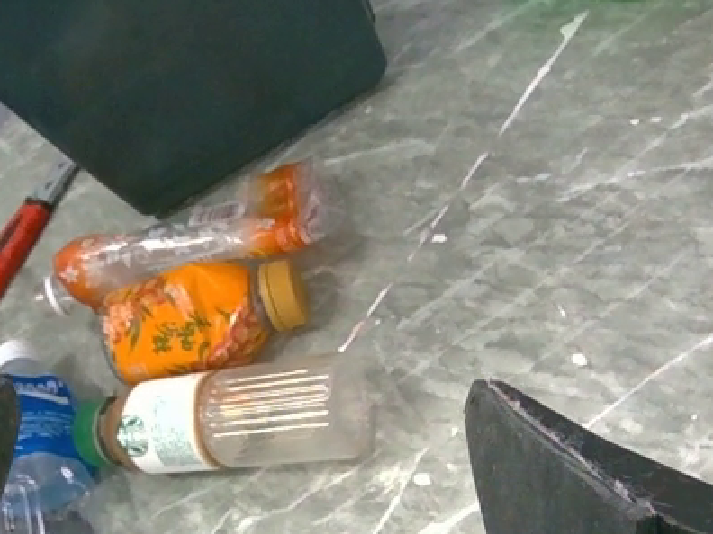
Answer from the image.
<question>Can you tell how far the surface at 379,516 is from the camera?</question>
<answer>Around 0.380 meters</answer>
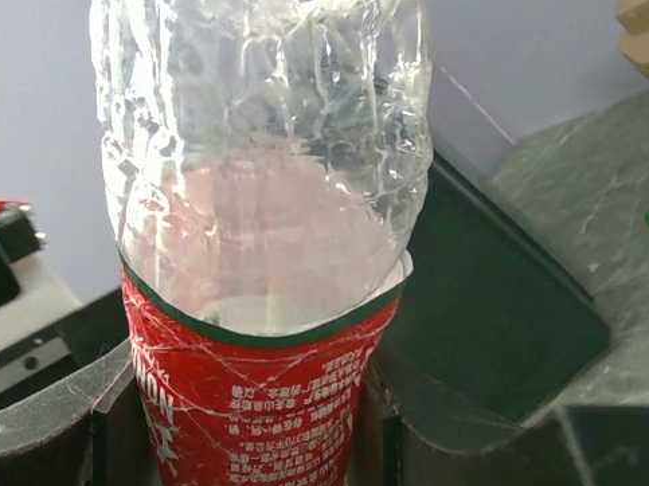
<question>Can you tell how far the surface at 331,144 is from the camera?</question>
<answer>Around 0.082 meters</answer>
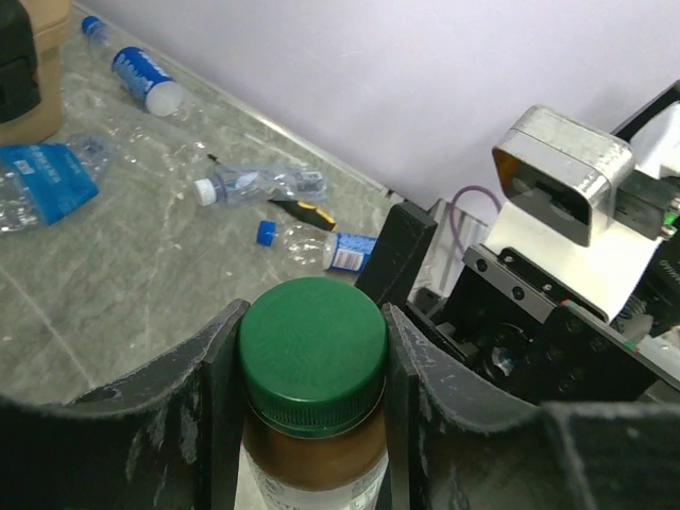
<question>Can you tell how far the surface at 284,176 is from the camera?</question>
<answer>Around 0.602 meters</answer>
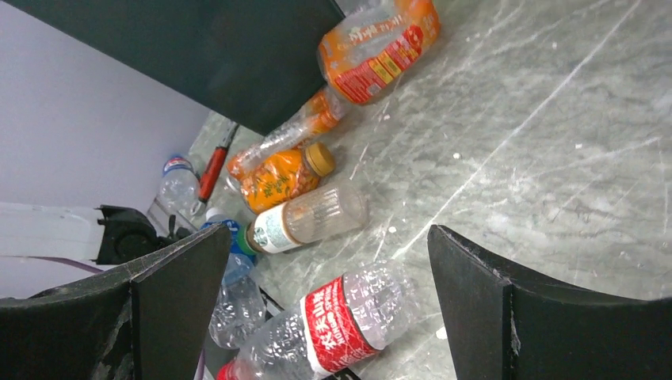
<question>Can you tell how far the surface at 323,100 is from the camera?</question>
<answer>Around 0.433 meters</answer>
